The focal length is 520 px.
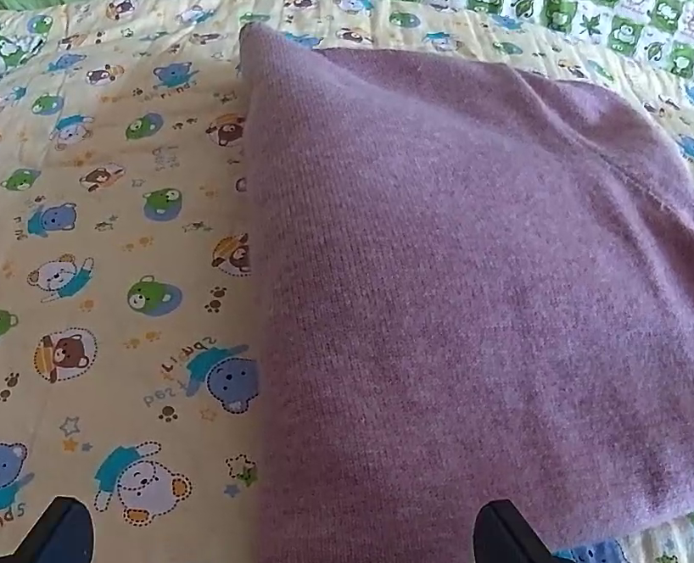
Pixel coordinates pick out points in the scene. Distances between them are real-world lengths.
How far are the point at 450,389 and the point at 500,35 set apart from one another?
1.392 feet

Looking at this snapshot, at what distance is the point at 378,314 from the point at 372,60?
8.69 inches

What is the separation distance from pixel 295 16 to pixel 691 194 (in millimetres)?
372

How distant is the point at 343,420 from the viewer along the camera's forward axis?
0.515 ft

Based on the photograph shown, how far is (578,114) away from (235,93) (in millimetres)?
242

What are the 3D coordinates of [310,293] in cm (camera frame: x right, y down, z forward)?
(-1.2, 0.4, 17.9)

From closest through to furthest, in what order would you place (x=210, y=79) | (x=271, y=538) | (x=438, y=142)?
(x=271, y=538), (x=438, y=142), (x=210, y=79)

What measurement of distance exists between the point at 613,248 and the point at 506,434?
0.10 meters

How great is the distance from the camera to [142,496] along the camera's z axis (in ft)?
0.57

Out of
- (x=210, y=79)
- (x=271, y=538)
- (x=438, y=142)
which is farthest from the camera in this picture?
(x=210, y=79)

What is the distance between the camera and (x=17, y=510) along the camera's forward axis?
16.0 centimetres

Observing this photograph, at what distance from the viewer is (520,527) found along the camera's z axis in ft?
0.30

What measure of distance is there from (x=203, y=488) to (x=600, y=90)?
0.34 m

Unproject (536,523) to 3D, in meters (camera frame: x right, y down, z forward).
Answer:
(0.062, 0.074, 0.145)

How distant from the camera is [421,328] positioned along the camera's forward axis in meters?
0.17

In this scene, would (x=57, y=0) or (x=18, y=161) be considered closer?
(x=18, y=161)

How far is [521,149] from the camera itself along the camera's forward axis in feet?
0.82

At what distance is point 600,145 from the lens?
0.27 metres

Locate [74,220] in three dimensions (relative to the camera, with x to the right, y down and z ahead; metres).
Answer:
(-0.163, -0.042, 0.286)

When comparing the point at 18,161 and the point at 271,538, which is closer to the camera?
the point at 271,538

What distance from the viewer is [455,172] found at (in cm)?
22.5

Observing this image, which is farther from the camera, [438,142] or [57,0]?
[57,0]

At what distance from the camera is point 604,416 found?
168 millimetres
